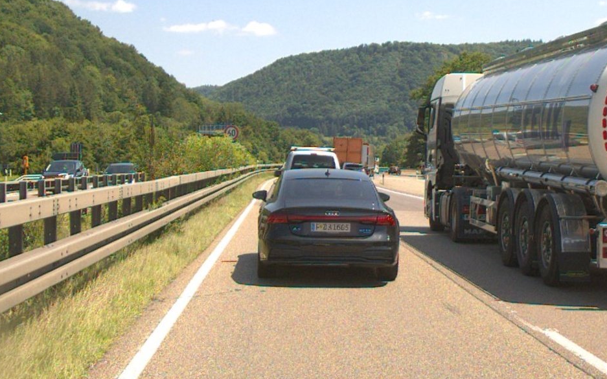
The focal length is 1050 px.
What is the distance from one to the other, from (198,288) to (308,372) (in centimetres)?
496

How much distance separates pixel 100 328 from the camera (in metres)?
8.89

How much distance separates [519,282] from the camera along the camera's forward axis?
1362cm

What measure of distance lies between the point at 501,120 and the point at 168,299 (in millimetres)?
8154

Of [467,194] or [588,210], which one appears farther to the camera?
[467,194]

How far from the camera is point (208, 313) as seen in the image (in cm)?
1047

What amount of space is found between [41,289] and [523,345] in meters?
4.02

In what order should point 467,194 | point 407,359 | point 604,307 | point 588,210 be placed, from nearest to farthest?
1. point 407,359
2. point 604,307
3. point 588,210
4. point 467,194

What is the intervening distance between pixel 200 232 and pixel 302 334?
1038 cm

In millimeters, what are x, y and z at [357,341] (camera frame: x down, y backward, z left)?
(1232, -8948, -457)

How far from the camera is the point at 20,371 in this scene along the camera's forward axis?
6.69m

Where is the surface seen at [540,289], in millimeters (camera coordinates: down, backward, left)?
(1167, -12894, -2924)

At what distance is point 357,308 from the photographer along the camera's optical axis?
433 inches

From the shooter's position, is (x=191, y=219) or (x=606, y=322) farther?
(x=191, y=219)

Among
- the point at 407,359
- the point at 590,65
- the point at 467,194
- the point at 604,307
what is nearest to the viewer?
the point at 407,359

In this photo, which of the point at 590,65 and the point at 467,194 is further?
the point at 467,194

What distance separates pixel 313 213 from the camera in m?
12.8

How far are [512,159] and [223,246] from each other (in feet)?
17.0

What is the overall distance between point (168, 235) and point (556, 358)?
9.96 meters

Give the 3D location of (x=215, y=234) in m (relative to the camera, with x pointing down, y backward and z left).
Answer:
(0.84, -20.73, 1.74)

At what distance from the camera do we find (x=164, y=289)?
40.3 feet

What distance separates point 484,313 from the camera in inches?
420

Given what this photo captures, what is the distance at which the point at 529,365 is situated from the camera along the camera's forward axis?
316 inches
